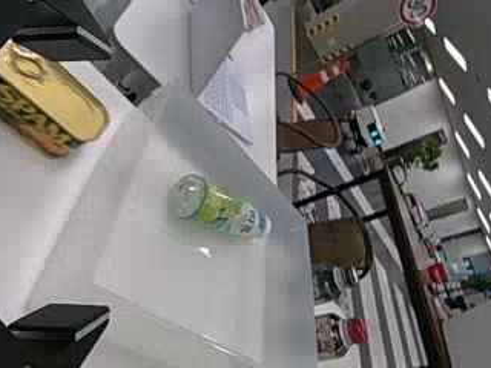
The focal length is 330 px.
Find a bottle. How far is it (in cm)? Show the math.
Location: (333, 279)
Opposite edges: (336, 267), (336, 298)
Apparent size = 298 - 267 = 31 px
Real size: about 5.0 cm
Distance from the camera = focal length * real size / apparent size = 330 * 5.0 / 31 = 53.2 cm
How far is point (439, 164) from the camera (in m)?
9.17
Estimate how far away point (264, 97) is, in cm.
121.4
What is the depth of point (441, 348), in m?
1.05
